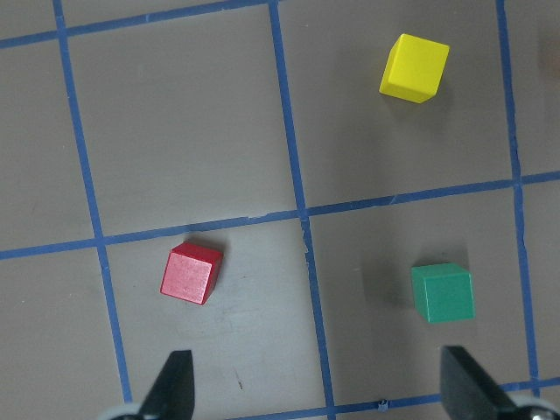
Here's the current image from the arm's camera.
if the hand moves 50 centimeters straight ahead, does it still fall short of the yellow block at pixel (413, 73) No.
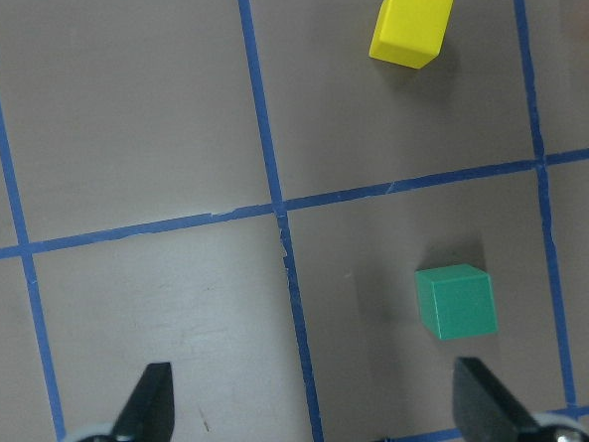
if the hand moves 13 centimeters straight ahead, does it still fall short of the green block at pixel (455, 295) Yes.
